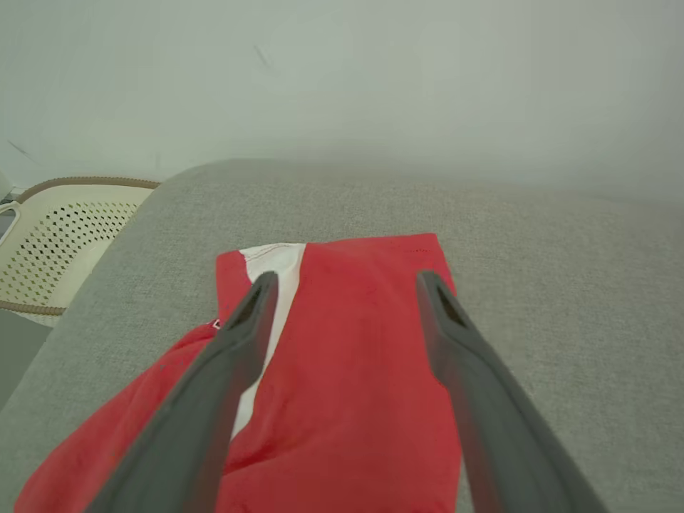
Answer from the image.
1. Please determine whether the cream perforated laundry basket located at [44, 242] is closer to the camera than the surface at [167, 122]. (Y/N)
N
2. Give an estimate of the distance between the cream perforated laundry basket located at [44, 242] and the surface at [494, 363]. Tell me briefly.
About 0.719 m.
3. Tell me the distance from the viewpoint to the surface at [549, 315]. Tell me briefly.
About 0.203 m from the camera.
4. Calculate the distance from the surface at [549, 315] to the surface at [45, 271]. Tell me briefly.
Roughly 0.725 m in a straight line.
